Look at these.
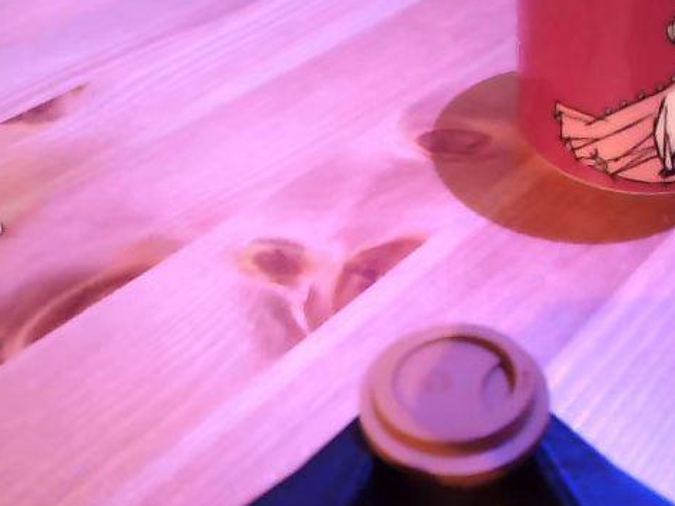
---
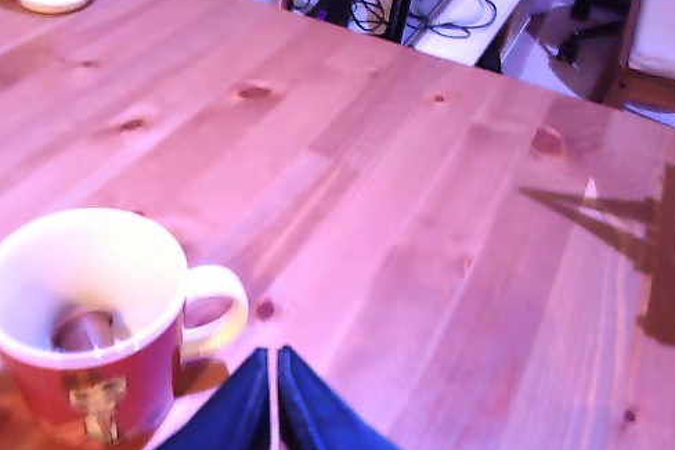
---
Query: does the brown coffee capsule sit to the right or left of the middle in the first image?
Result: right
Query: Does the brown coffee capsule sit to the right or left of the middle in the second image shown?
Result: left
